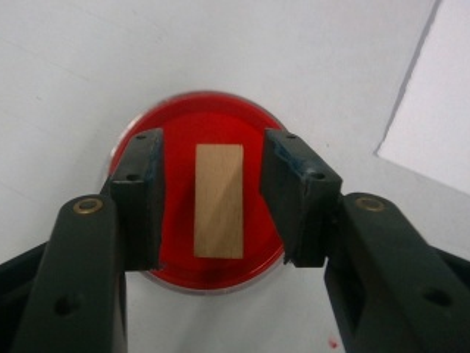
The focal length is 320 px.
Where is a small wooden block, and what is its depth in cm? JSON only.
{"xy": [219, 200], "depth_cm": 9.0}
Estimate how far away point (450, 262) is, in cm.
6.3
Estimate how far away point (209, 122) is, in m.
0.129
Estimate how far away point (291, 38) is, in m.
0.146
